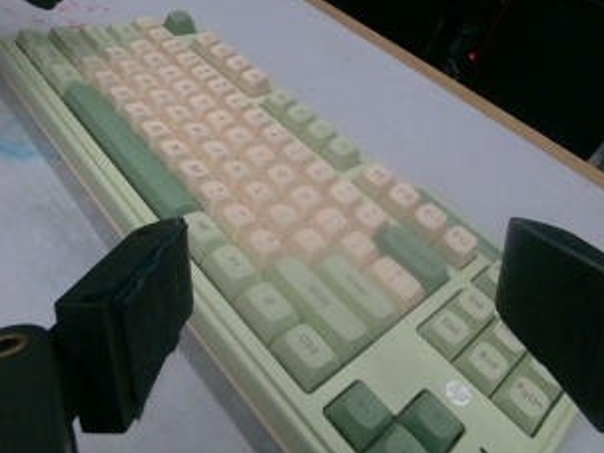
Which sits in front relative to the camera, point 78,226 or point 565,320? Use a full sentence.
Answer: Comparing point 78,226 with point 565,320, the nearer to the camera is point 565,320.
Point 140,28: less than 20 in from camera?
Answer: yes
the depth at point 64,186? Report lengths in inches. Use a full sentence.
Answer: Point 64,186 is at a depth of 8.9 in.
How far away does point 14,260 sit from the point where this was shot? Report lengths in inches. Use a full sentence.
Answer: The distance between the lens and point 14,260 is 7.4 in.
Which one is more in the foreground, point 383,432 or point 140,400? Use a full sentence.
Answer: Weighing point 383,432 against point 140,400 for camera distance, the nearer is point 140,400.
